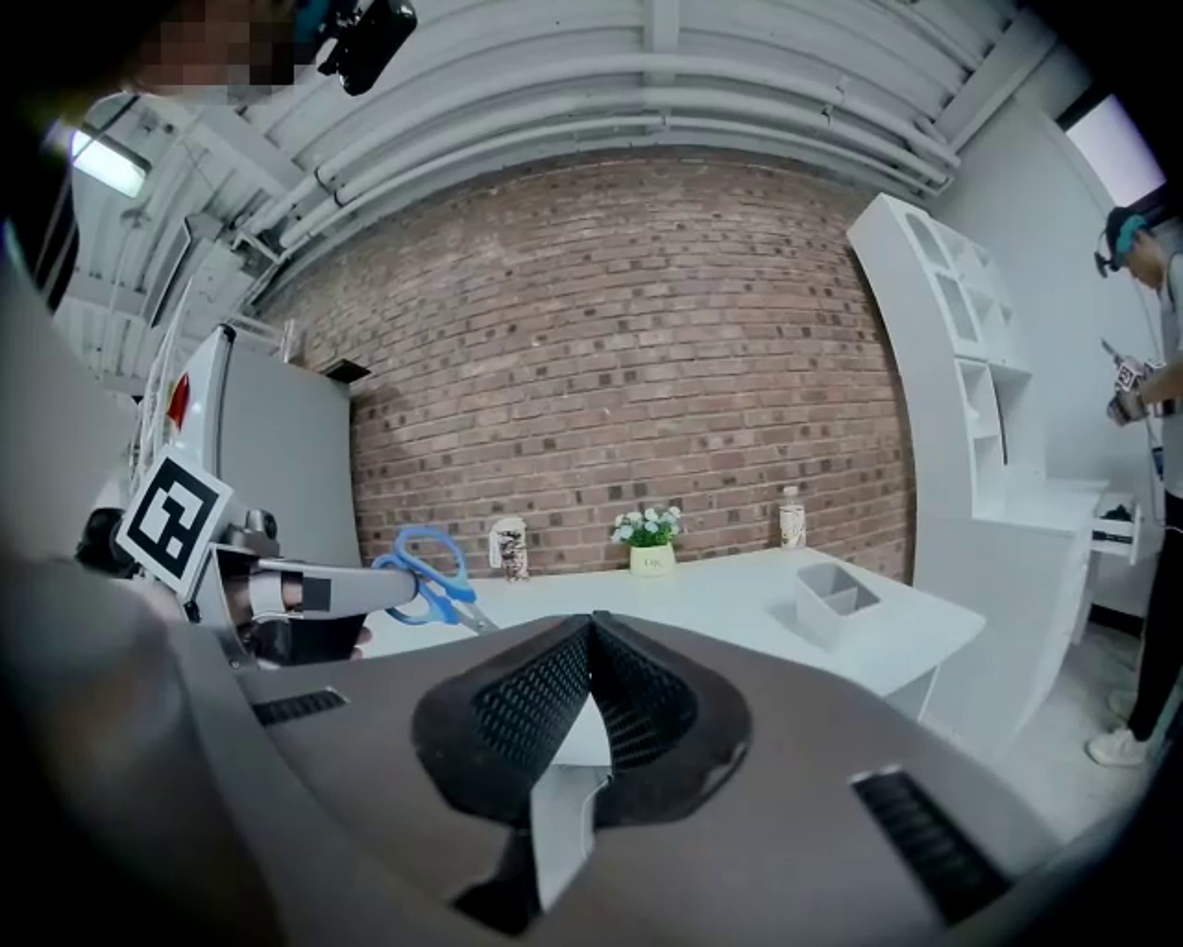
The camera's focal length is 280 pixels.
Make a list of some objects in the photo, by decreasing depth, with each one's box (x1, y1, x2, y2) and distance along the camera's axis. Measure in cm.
- potted white flower: [612, 507, 682, 577], 70.7 cm
- clear plastic bottle: [780, 486, 806, 549], 69.5 cm
- white divided box: [797, 564, 880, 649], 31.2 cm

